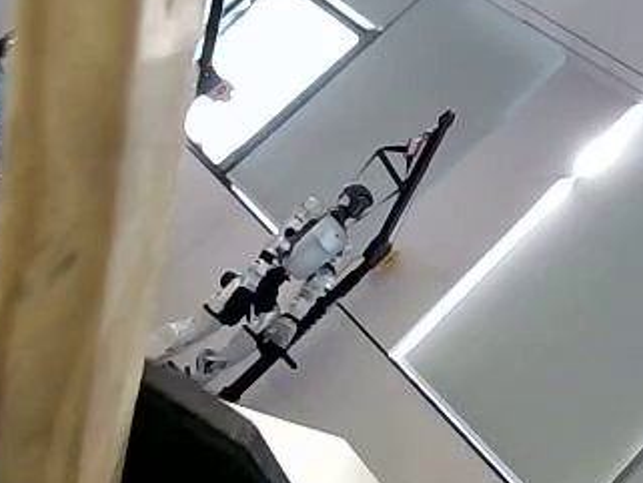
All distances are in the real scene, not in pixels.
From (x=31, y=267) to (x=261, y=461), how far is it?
8.9 centimetres

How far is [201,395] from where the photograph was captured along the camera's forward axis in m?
0.13

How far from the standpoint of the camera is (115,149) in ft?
0.19

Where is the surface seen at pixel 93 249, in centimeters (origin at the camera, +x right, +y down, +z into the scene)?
(-2.2, 0.1, 6.3)

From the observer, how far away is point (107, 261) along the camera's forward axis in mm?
64

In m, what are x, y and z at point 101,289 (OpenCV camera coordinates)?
(-0.022, 0.005, 0.066)

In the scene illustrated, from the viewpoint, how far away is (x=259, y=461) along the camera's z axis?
138mm

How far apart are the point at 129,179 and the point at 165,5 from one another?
0.02 meters

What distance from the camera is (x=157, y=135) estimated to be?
0.206 ft

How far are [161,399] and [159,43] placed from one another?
0.09 metres

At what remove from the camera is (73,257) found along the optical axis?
0.06 metres

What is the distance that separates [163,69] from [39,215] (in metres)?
0.02

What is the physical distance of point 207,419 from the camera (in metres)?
0.13

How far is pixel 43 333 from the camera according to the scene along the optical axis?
6.8cm

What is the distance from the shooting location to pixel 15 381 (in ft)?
0.23

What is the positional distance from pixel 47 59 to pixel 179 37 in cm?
1.2

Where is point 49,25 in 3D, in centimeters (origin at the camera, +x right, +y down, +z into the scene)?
(-2.3, -1.8, 5.3)

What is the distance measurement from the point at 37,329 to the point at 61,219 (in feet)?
0.04
